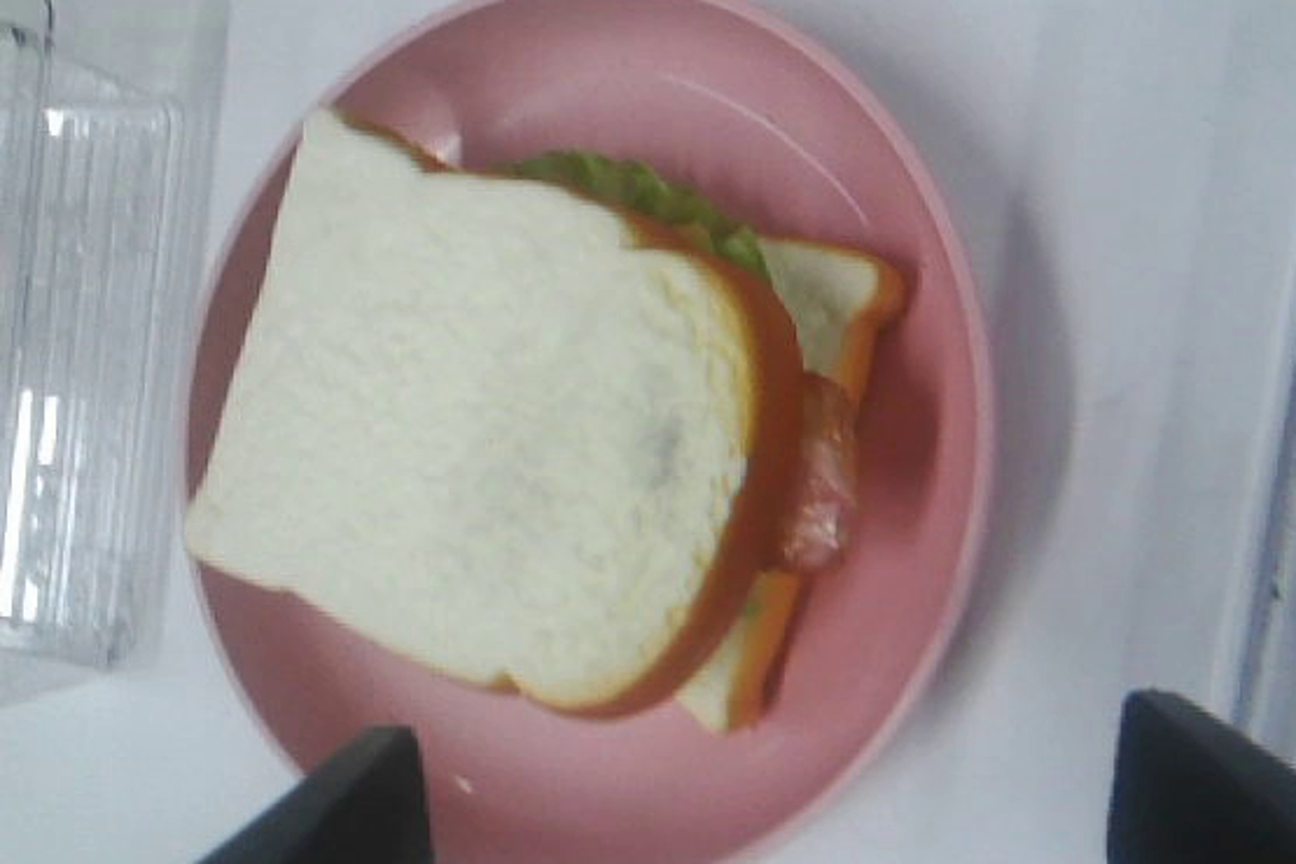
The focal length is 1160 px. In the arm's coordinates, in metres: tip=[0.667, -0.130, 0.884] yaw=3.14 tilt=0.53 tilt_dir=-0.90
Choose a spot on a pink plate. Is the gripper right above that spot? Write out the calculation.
Pink plate: at (671, 75)
Where the gripper would land: (930, 676)
Gap right in the image ≈ -0.061 m
Gap up in the image ≈ 0.130 m
Image right, in the arm's axes = (cos(yaw), sin(yaw)) = (cos(3.14), sin(3.14)) = (-1.000, 0.002)
Image up, in the arm's axes = (-sin(yaw), cos(yaw)) = (-0.002, -1.000)
Move = gap right × image right + gap up × image up = -0.061 × (-1.000, 0.002) + 0.130 × (-0.002, -1.000) = (0.061, -0.130) m
Goal = tip + move = (0.667, -0.130) + (0.061, -0.130) = (0.728, -0.260) m
Distance to move = √(0.061² + (-0.130)²) = 0.144 m
Lined up (within 0.02 m)? 0.144 ≥ 0.02, so no
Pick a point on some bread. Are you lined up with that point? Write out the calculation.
Bread: at (500, 449)
Where the gripper would land: (930, 676)
Gap right in the image ≈ -0.078 m
Gap up in the image ≈ 0.044 m
Image right, in the arm's axes = (cos(yaw), sin(yaw)) = (cos(3.14), sin(3.14)) = (-1.000, 0.002)
Image up, in the arm's axes = (-sin(yaw), cos(yaw)) = (-0.002, -1.000)
Move = gap right × image right + gap up × image up = -0.078 × (-1.000, 0.002) + 0.044 × (-0.002, -1.000) = (0.078, -0.044) m
Goal = tip + move = (0.667, -0.130) + (0.078, -0.044) = (0.745, -0.174) m
Distance to move = √(0.078² + (-0.044)²) = 0.090 m
Lined up (within 0.02 m)? 0.090 ≥ 0.02, so no
